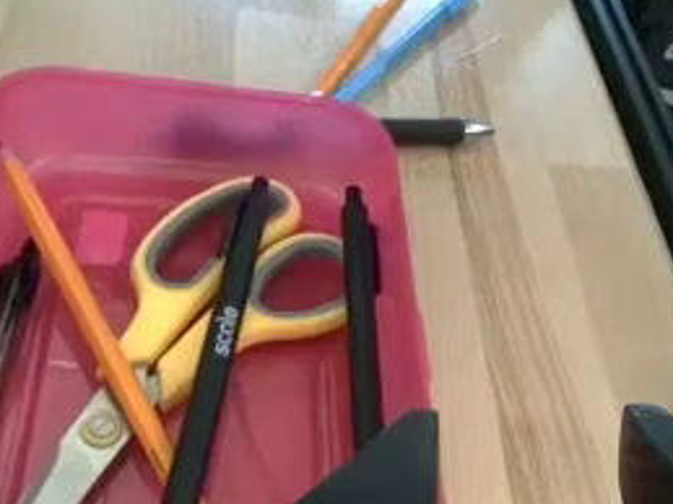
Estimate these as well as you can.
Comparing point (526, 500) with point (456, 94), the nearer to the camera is point (526, 500).
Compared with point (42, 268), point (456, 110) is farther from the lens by 4.0 inches.
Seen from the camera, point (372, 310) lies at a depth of 10.8 inches.
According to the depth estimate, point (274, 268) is 11.4 inches from the camera.
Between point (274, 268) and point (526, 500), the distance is 4.4 inches.
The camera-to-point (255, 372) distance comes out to 10.7 inches.
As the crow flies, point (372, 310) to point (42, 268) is 4.3 inches.
